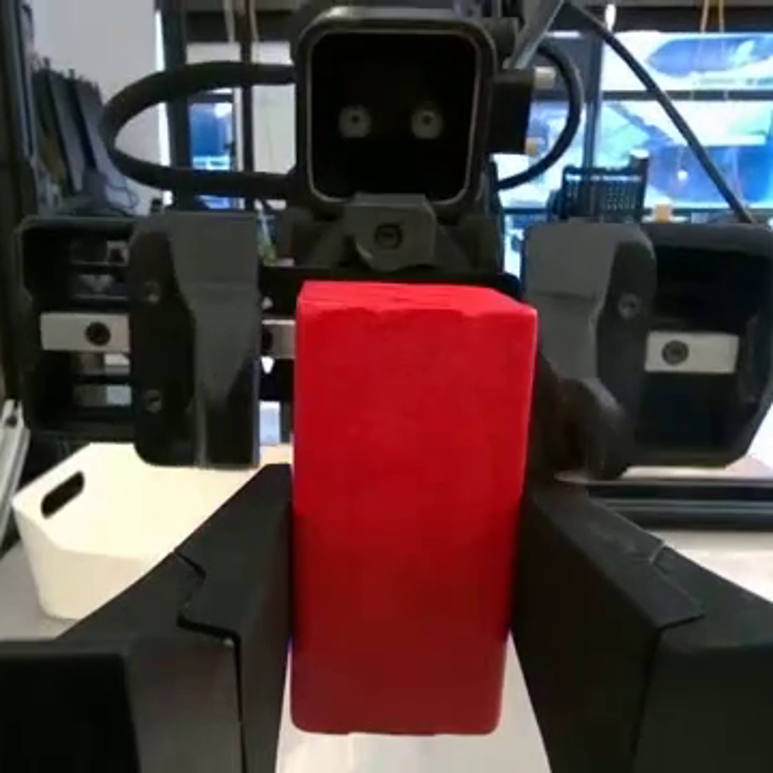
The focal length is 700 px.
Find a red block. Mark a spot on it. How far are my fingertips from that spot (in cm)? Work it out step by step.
Where the fingertips would meet: at (410, 500), depth ≈ 10.9 cm
Red block: at (413, 351), depth ≈ 8.7 cm
Ahead = object depth - fingertip depth = 8.7 - 10.9 = -2.2 cm
Right of the fingertips ≈ -0.2 cm
Down from the fingertips ≈ -2.2 cm
Total distance = √(ahead² + right² + down²) = √((-2.2)² + (-0.2)² + (-2.2)²) = 3.1 cm
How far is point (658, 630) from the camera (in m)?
0.062
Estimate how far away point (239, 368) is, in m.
0.152
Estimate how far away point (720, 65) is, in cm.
393.0
